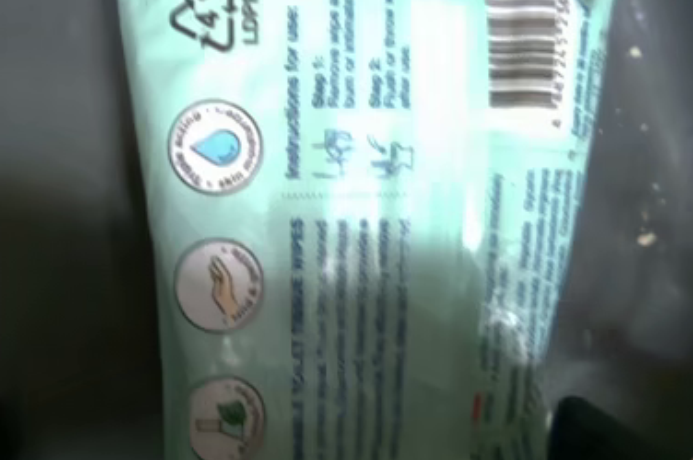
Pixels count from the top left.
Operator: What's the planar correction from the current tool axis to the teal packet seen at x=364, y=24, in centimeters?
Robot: right 1.3, then up 6.1
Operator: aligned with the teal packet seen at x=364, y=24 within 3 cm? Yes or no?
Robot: No.
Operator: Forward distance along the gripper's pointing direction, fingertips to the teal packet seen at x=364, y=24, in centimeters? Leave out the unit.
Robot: 0.8
